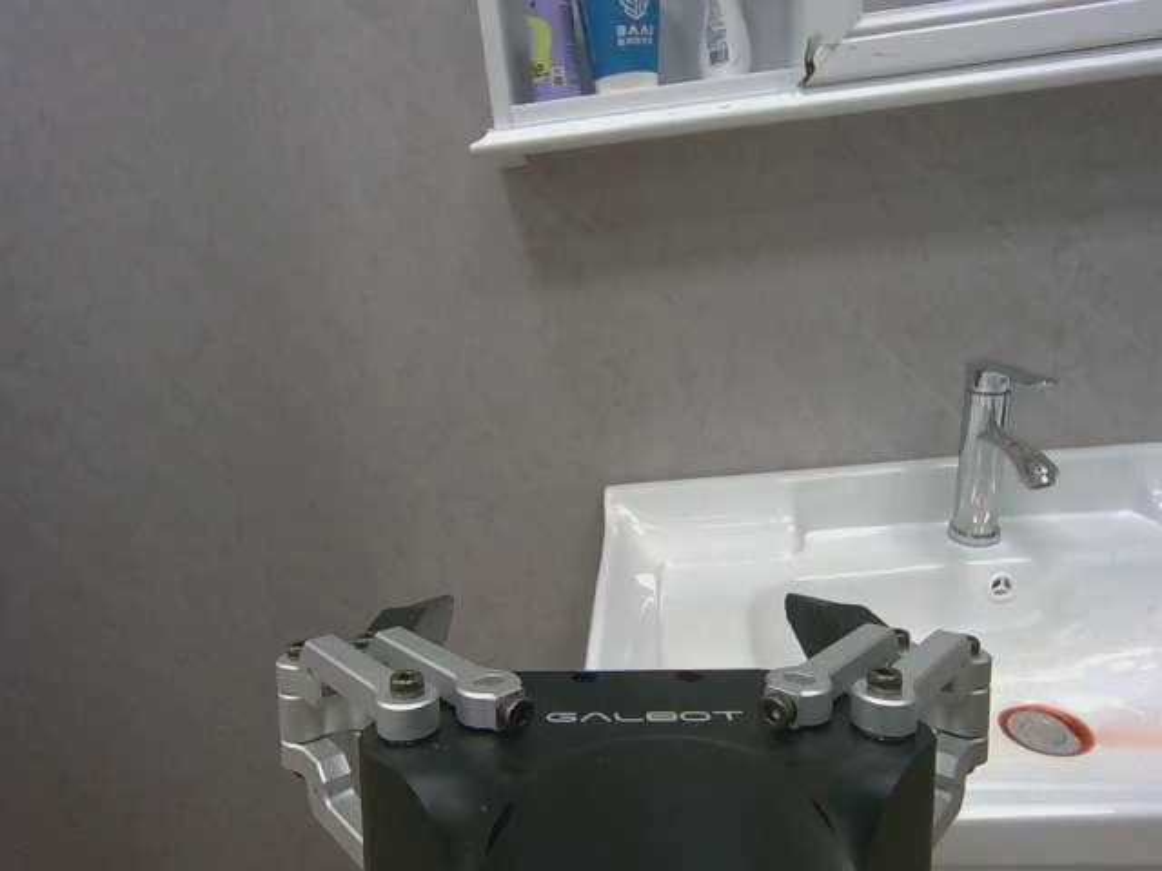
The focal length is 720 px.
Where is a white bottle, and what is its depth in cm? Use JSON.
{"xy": [723, 53], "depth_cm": 64.9}
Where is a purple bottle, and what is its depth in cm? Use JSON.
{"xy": [554, 68], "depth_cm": 64.3}
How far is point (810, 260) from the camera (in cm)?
76.3
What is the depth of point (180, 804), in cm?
106.9
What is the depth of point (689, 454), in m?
0.839
